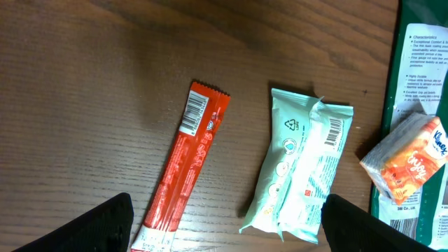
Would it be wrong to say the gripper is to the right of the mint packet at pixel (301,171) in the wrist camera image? Yes
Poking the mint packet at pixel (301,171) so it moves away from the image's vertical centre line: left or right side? Left
